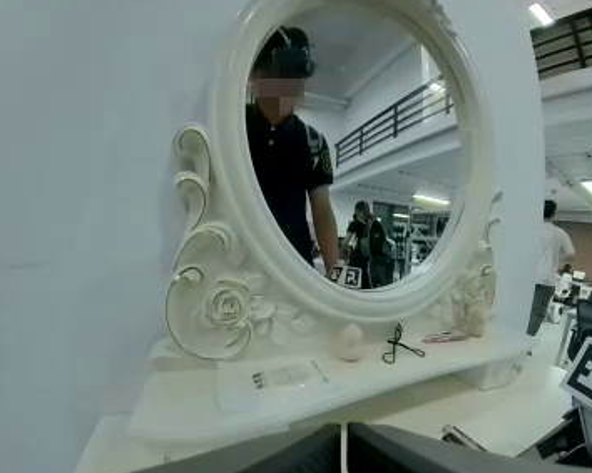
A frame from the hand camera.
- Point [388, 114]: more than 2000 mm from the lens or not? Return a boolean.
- true
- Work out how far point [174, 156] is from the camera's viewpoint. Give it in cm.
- about 36.3 cm
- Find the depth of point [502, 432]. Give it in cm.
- about 23.0 cm
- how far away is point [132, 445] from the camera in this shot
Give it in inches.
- about 10.3 in
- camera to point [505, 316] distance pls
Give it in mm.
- about 540 mm
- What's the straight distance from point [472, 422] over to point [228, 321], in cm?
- about 42.0 cm
